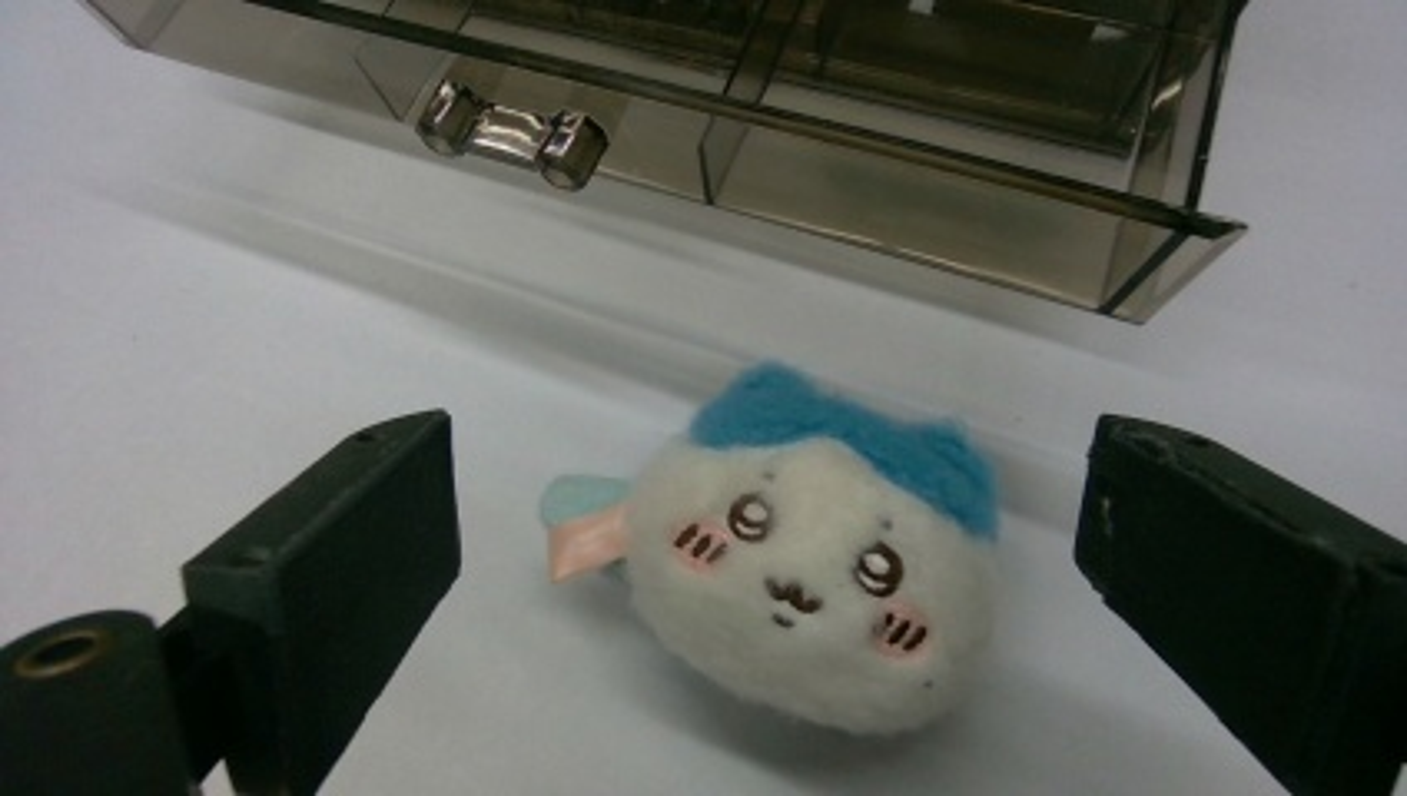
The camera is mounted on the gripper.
Tell me how wide the small plush toy is. (Unit: centimeters)
6.0 centimetres

depth of the metal handle
(Unit: centimeters)
12.7 centimetres

Find the distance between the white table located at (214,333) and the camera. (Unit: centimeters)
17.6 centimetres

At what distance from the camera does the small plush toy appear? (Unit: centimeters)
10.7 centimetres

